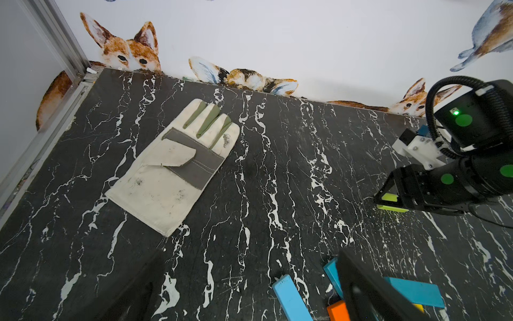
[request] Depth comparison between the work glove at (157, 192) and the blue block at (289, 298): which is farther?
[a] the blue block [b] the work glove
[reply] b
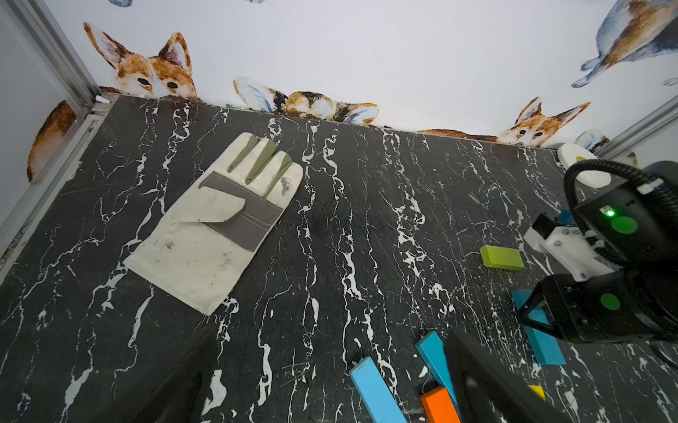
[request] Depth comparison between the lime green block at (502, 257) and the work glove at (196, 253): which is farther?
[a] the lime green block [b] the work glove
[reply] a
